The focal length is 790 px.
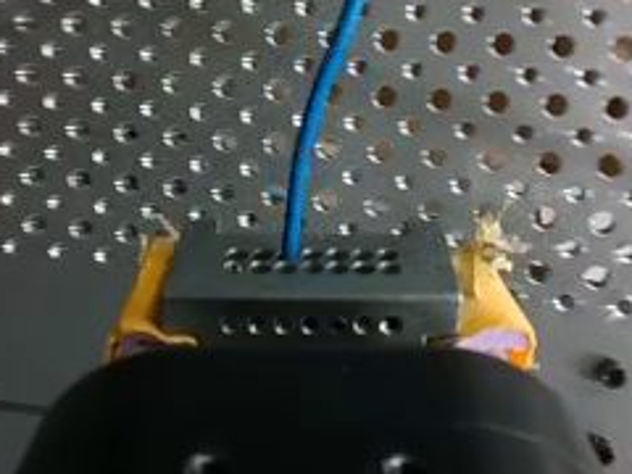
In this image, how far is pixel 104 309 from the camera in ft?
1.069

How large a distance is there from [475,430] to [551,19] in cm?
23.6

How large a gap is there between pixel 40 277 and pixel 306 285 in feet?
0.806

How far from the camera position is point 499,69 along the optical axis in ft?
0.938

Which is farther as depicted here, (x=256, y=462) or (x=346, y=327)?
(x=346, y=327)

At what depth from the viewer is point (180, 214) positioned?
1.027 ft

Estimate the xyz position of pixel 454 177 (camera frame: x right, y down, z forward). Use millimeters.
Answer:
(52, -22, 295)

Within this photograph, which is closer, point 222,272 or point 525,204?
point 222,272

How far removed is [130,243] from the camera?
1.046 feet

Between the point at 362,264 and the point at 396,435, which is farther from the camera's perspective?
the point at 362,264

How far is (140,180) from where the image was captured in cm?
31.3

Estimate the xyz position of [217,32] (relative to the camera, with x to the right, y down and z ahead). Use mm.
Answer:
(-38, -78, 303)

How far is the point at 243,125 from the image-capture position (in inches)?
11.93

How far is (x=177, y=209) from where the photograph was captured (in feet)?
1.027

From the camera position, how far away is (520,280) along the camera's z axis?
0.298m

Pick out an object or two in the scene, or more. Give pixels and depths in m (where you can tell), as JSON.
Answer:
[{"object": "dark connector", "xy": [304, 301], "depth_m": 0.108}, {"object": "blue cable", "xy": [319, 104]}]

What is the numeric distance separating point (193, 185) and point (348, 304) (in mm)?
210

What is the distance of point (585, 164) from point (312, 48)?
4.31 inches
